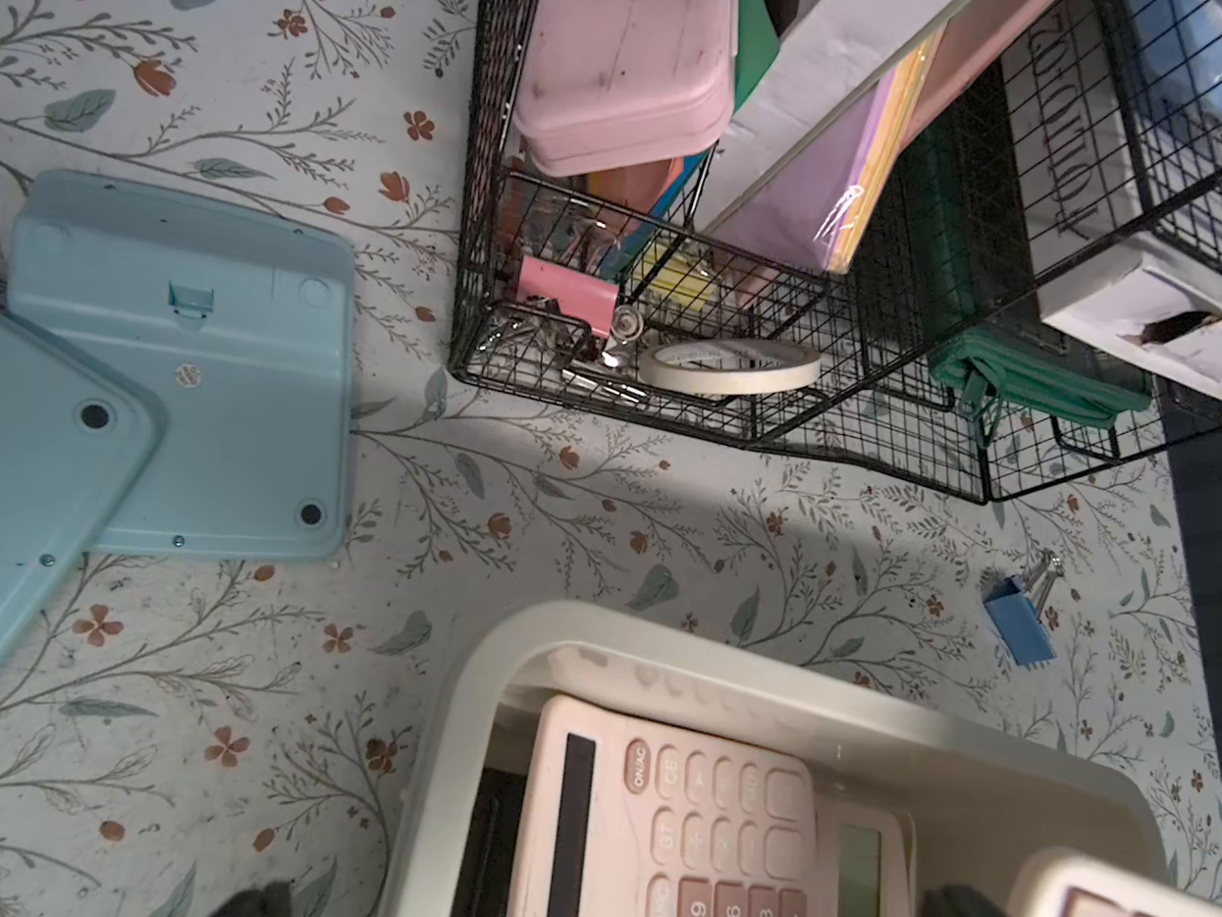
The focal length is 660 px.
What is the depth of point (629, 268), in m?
0.34
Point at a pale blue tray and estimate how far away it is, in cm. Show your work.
Pixel: (199, 295)
Edges: (172, 554), (185, 193)
Span in the image = √((185 − 172)² + (554 − 193)²) = 361 px
Real span ≈ 14.4 cm
Distance = focal length × real span / span in the image = 660 × 14.4 / 361 = 26.3 cm
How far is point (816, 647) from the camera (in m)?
0.39
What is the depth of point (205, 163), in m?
0.30
